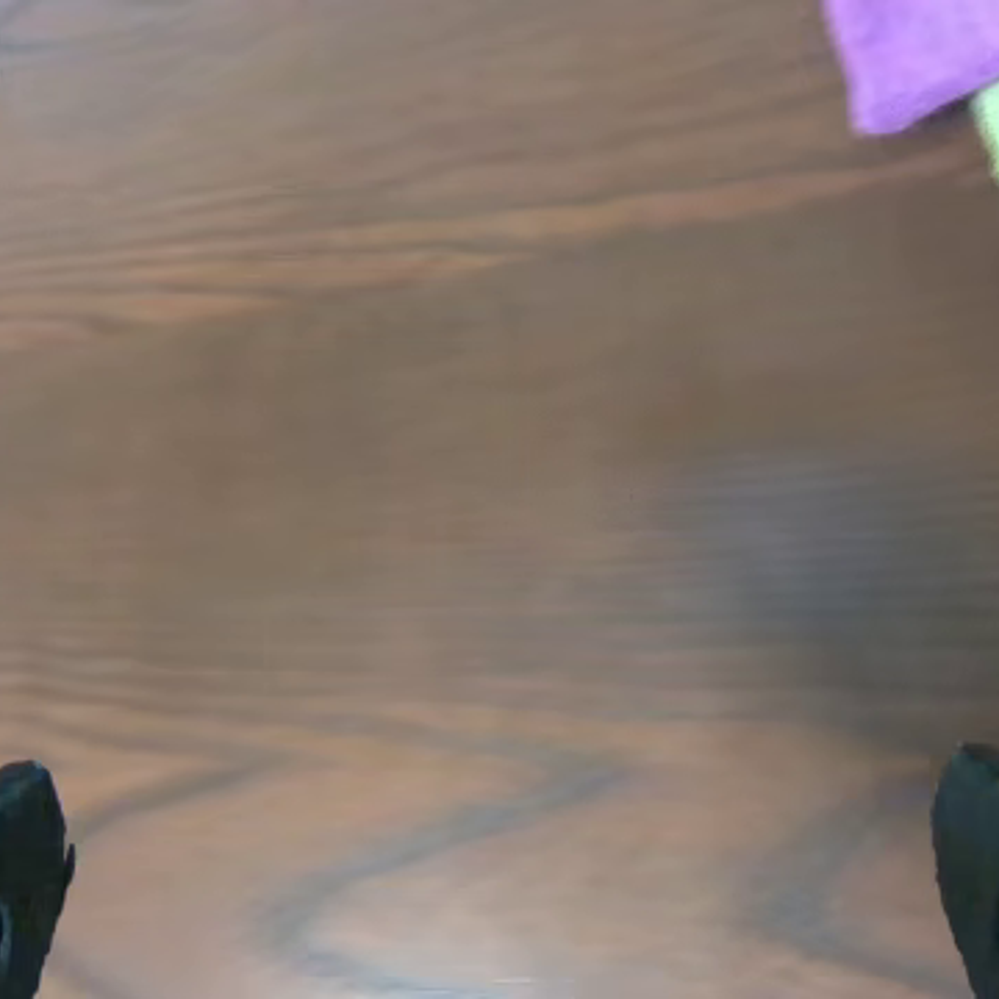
distance, fingertips to the purple cloth seen at column 925, row 51 (m)	0.299
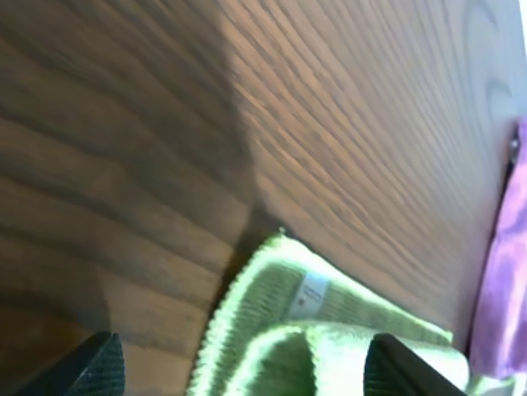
distance, fingertips to the green cloth seen at column 262, row 347 (m)	0.050
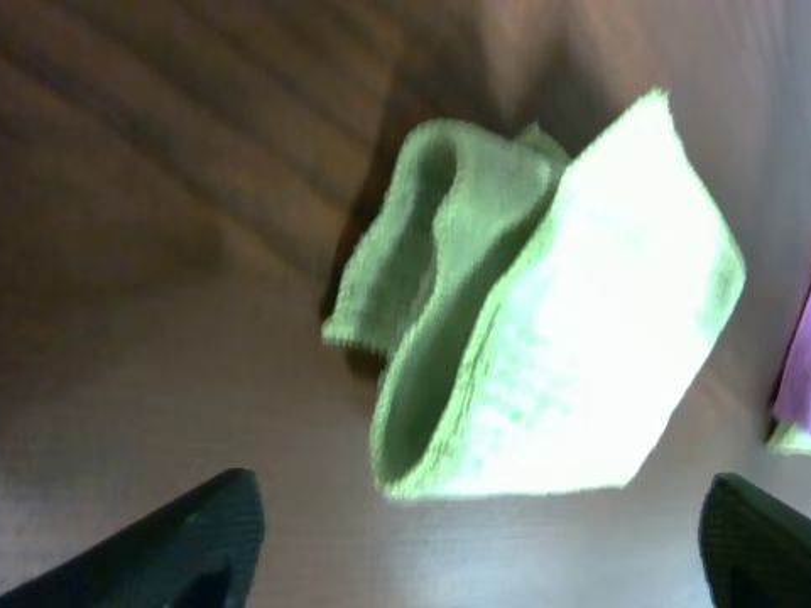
distance, fingertips to the green cloth seen at column 541, row 318 (m)	0.067
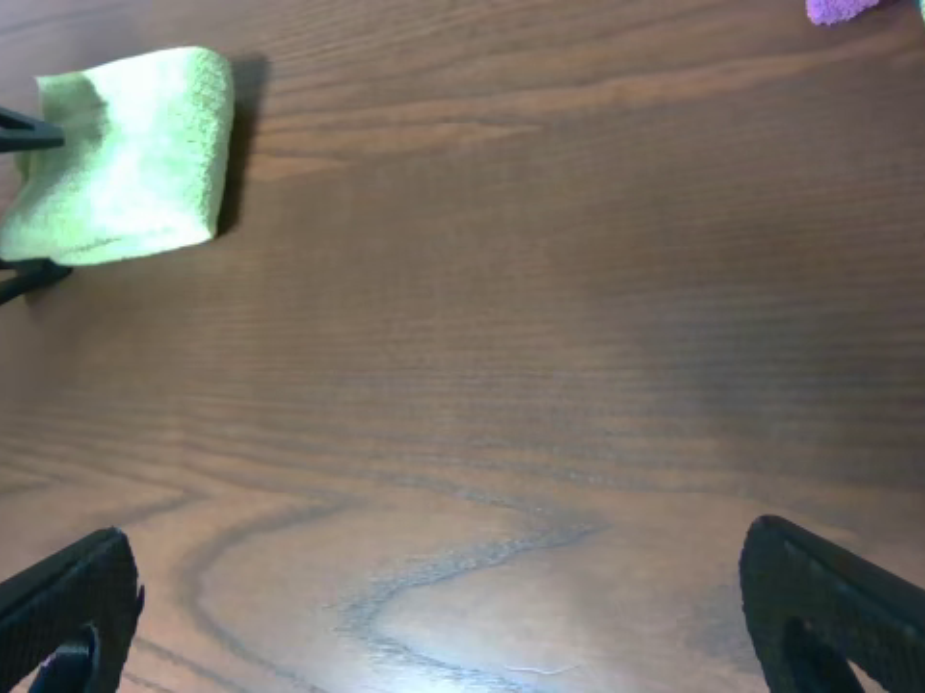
distance, fingertips to the green cloth seen at column 124, row 191 (m)	0.336
